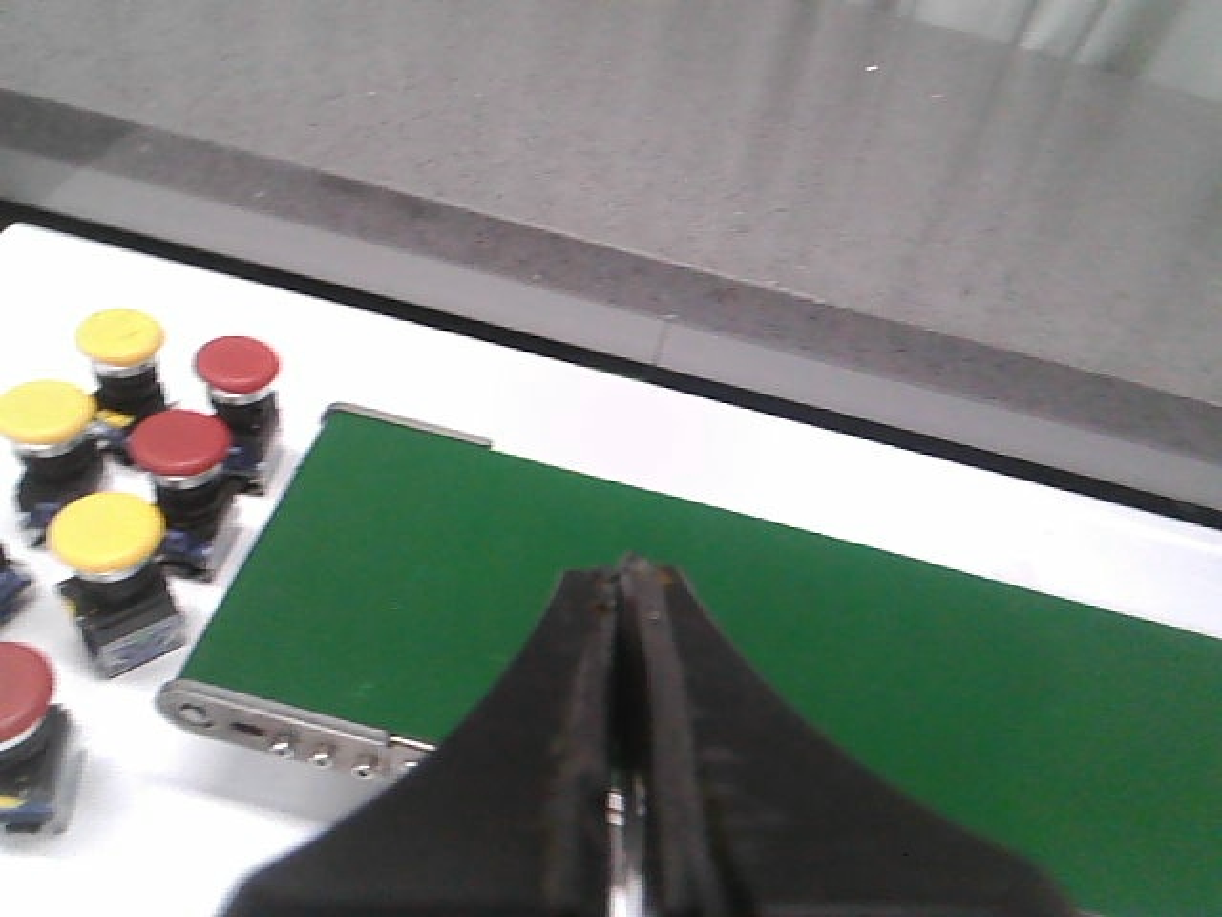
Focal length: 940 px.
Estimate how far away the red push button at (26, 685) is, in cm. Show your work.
True size ≈ 2.9 cm
Edge pixels: (26, 646), (26, 730)
Size in pixels = 730 − 646 = 84 px
Depth = focal length × true size ÷ size in pixels = 940 × 2.9 ÷ 84 = 32.5 cm
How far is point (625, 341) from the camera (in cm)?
60.2
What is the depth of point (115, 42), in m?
0.59
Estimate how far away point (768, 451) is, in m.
0.60
